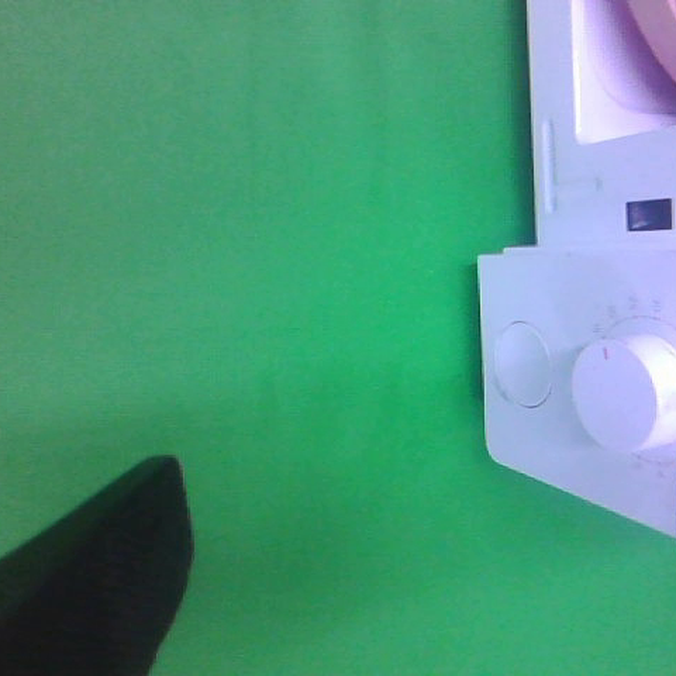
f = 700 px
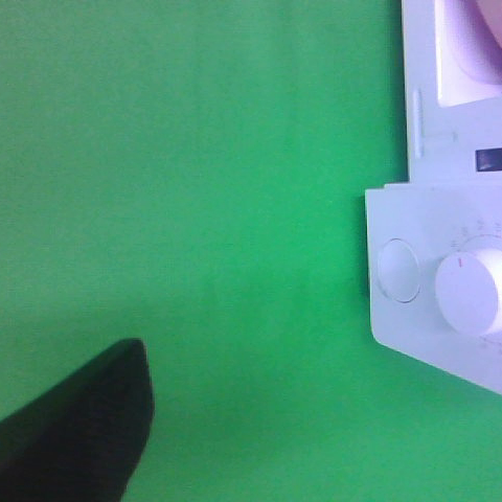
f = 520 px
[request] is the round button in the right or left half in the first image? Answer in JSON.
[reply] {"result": "right"}
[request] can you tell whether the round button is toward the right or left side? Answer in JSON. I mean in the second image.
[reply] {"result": "right"}
